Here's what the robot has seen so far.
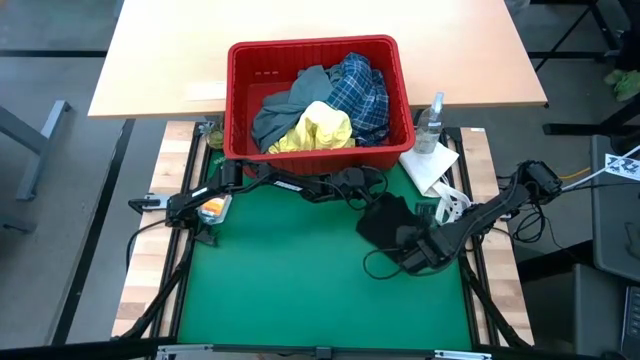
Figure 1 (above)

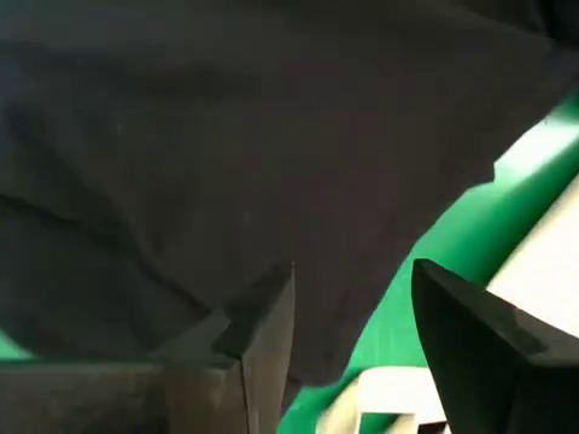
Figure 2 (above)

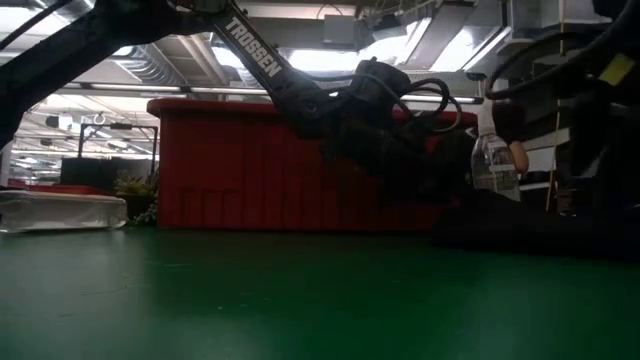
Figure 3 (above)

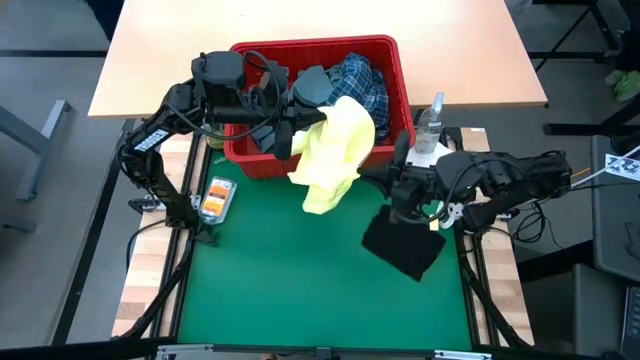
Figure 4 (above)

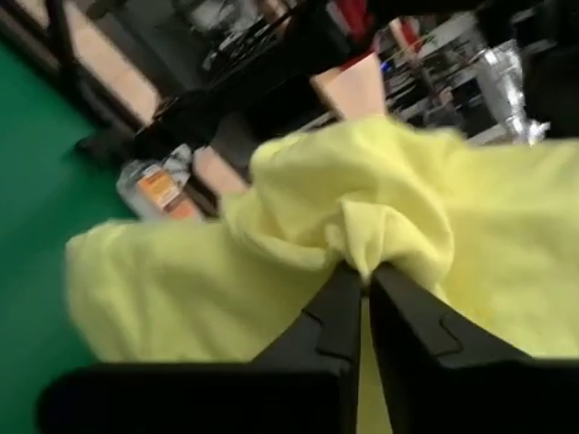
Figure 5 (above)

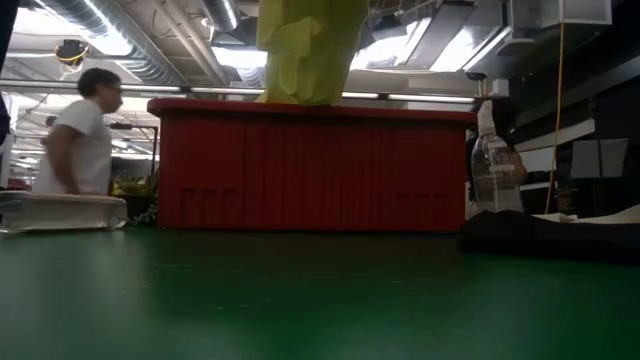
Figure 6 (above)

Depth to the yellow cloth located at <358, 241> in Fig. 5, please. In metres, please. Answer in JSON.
{"result_m": 0.101}
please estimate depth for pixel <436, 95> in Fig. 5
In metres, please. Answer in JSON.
{"result_m": 4.318}
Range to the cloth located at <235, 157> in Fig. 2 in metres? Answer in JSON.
{"result_m": 0.162}
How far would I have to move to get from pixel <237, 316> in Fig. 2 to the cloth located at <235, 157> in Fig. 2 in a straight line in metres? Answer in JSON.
{"result_m": 0.101}
